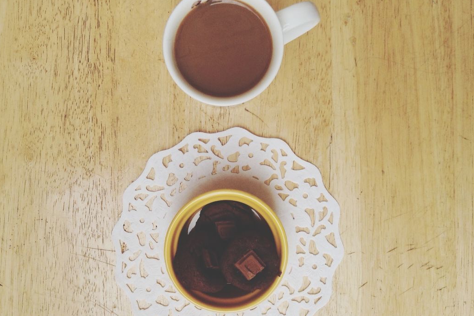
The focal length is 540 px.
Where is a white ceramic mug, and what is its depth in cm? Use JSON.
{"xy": [274, 20], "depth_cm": 38.4}
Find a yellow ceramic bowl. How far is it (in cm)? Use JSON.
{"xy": [187, 219], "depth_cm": 40.5}
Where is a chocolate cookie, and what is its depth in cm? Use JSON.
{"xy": [199, 262], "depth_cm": 39.8}
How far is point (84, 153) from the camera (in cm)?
43.7
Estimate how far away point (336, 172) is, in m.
0.438
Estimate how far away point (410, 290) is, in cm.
44.1
